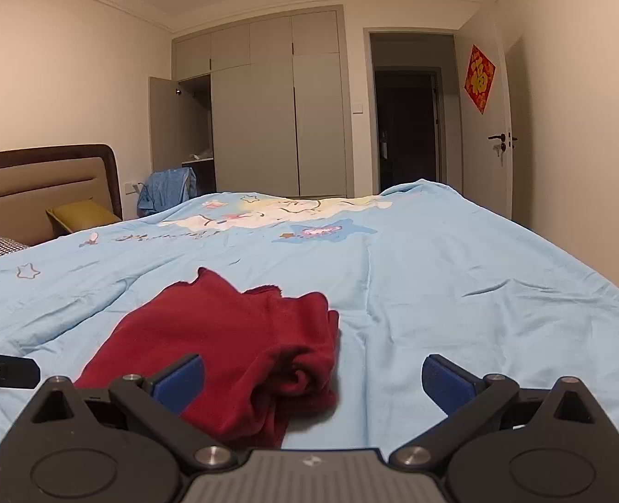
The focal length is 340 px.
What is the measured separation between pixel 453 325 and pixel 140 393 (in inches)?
15.18

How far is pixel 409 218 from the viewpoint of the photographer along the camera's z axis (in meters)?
1.011

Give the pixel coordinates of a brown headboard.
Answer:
[29,181]

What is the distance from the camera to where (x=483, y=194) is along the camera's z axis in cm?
247.1

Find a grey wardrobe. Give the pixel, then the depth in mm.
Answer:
(273, 107), 2985 mm

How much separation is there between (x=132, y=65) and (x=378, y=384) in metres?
3.365

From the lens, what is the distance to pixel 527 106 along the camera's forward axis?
2128 millimetres

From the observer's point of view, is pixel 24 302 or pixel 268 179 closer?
pixel 24 302

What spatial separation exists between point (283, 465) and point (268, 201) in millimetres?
1822

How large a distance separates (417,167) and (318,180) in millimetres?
1927

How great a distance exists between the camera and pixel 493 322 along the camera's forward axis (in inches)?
15.05

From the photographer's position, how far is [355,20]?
2646 mm

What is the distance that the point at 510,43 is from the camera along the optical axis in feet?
7.092

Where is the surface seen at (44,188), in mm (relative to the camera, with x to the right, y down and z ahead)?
(-1607, -412, 1592)

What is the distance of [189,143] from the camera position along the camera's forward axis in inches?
137.06

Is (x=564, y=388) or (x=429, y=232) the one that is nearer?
(x=564, y=388)

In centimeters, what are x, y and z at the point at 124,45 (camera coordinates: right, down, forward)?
(-167.5, -190.5, 235.0)

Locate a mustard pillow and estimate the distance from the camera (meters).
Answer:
(80, 216), 1.693 meters

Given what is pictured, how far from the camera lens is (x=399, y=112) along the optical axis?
13.802 ft

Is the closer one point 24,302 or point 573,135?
point 24,302
